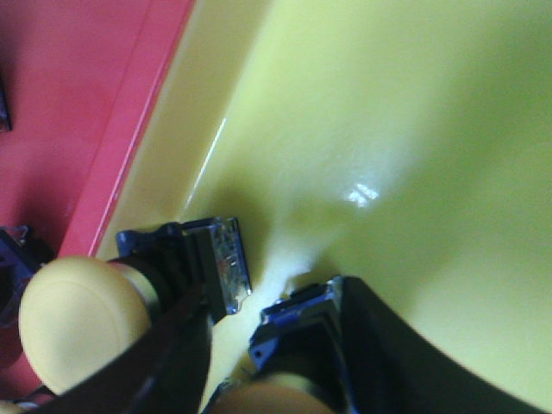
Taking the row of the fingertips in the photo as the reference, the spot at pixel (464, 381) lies below it.
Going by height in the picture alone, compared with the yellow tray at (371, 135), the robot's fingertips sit lower.
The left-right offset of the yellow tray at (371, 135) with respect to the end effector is 1.3 in to the right.
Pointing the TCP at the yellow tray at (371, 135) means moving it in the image up.
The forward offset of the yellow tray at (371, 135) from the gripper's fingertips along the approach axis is 2.1 in.
